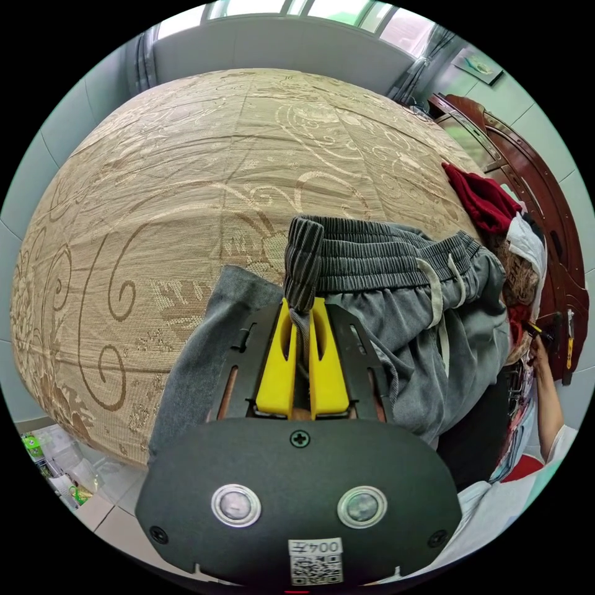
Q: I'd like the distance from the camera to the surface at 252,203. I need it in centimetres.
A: 20.5 centimetres or so.
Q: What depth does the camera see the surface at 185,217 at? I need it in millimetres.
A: 182 millimetres, roughly.
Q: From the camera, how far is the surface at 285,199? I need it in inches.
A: 8.6 inches from the camera.
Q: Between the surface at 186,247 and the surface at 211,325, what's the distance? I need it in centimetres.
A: Somewhere around 10.3 centimetres.
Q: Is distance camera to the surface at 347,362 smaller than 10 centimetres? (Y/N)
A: Y
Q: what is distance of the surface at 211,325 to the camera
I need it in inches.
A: It's roughly 5.9 inches from the lens.
